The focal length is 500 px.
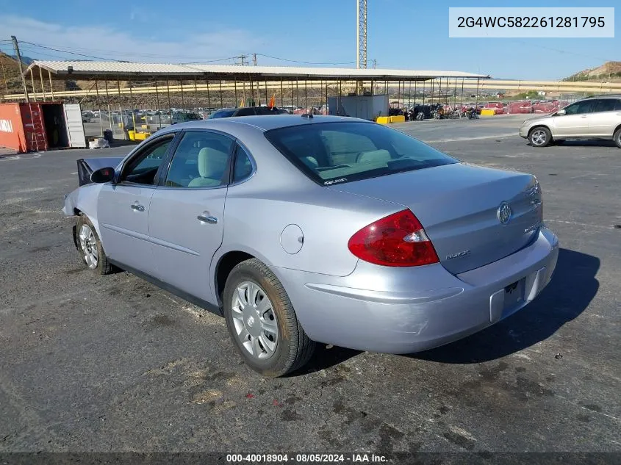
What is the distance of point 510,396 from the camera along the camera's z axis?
2.82 meters

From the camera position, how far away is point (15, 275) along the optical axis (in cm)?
520

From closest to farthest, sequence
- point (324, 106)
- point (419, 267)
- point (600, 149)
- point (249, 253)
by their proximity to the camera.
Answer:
point (419, 267), point (249, 253), point (600, 149), point (324, 106)

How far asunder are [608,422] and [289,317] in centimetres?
173

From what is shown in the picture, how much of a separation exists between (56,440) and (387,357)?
198 cm

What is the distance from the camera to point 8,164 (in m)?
16.4

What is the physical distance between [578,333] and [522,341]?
442 millimetres

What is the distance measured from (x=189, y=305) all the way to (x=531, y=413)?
276cm

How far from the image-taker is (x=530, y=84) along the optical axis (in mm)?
77625

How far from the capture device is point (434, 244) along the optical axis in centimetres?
255

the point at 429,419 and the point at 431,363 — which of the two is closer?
the point at 429,419

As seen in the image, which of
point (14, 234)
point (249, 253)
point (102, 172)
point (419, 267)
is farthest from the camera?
point (14, 234)

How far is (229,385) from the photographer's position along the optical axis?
3.05 m

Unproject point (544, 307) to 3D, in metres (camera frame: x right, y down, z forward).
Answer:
(1.84, 0.59, 3.95)

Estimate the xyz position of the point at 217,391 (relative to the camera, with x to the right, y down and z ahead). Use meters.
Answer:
(-0.55, 0.95, 2.99)

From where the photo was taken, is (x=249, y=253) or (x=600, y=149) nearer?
(x=249, y=253)

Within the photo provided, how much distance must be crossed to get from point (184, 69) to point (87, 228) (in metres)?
26.6

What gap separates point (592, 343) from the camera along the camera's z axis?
338cm

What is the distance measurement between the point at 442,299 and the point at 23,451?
222cm

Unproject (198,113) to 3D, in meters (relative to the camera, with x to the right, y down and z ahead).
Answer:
(-7.97, -8.44, 35.75)

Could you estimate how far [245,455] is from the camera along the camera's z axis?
96.4 inches

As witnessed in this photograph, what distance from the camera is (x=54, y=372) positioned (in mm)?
3275
